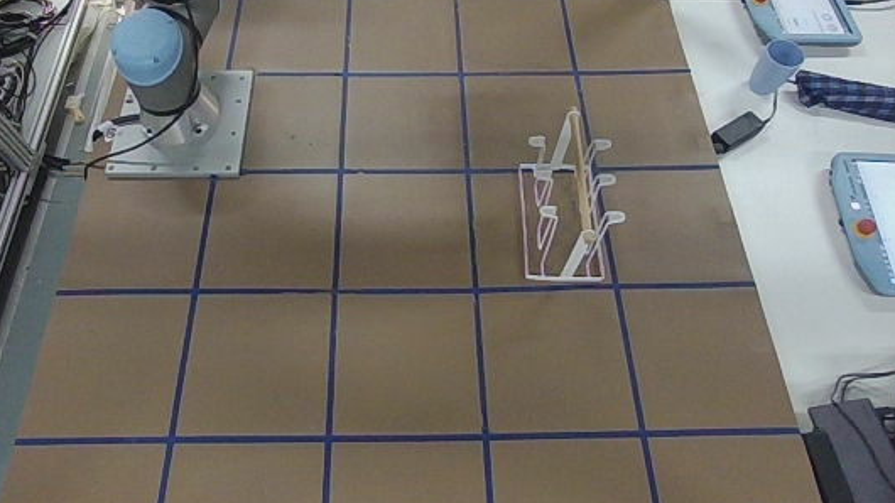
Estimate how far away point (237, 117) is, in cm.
123.0
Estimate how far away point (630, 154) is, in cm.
119.6
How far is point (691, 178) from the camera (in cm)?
116.6
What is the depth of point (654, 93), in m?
1.266
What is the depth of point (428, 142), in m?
1.218
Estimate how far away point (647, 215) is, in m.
1.131
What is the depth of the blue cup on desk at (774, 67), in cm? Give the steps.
True span: about 12.8 cm
Edges: (756, 93), (791, 41)
Apparent span = sqrt((791 - 756)^2 + (93 - 41)^2) = 63 px
Focal length: about 620 px
Depth = focal length * true span / apparent span = 620 * 12.8 / 63 = 126.0 cm
